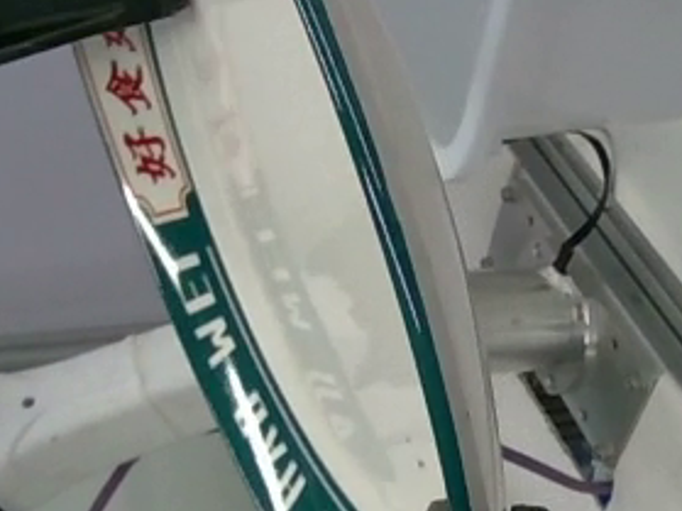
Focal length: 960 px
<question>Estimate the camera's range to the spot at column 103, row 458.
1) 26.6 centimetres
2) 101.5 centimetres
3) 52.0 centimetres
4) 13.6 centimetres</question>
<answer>3</answer>
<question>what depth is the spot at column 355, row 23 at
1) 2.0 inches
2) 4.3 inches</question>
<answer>2</answer>
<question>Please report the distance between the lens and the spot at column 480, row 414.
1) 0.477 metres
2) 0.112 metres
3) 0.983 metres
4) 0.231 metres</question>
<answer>2</answer>
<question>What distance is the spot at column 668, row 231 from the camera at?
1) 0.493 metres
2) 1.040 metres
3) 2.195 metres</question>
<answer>1</answer>
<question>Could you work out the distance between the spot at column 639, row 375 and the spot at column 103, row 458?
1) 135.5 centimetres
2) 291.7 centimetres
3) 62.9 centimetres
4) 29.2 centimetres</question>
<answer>4</answer>
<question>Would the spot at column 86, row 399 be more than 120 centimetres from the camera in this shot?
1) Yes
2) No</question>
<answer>2</answer>
